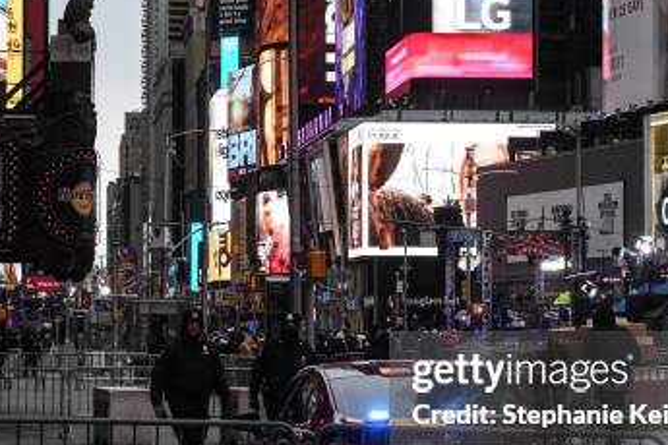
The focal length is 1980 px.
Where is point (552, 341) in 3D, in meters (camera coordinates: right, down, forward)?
(2.49, 1.36, 22.55)

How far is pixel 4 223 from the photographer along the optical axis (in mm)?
28515

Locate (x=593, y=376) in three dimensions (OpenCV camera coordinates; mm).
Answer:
(3080, 1828, 23528)

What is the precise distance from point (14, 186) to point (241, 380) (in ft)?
21.1

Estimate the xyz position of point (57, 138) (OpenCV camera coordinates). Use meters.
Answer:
(-4.06, -1.24, 28.92)

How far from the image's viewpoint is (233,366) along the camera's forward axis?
33.3 meters

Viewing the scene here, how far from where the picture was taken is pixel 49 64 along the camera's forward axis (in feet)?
142

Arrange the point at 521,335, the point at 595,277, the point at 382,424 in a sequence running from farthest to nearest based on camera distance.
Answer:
the point at 595,277 → the point at 521,335 → the point at 382,424

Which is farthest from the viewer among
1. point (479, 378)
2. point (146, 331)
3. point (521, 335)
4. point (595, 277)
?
point (595, 277)

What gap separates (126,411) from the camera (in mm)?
27704

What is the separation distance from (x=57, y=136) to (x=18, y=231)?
1504mm

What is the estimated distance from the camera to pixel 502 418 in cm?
1724

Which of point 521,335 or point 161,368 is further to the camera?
point 521,335

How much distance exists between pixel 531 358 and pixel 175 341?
4234 mm

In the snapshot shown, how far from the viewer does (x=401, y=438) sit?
12431mm

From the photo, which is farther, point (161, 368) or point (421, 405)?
point (161, 368)

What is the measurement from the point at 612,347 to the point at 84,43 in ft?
63.8

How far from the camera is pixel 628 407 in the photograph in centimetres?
2444

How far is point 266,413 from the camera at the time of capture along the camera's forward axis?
21.3m

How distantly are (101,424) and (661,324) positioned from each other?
77.3ft

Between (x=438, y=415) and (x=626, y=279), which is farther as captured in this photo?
(x=626, y=279)

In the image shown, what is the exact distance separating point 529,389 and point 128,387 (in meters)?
10.6

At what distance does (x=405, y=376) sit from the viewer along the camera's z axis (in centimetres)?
1395
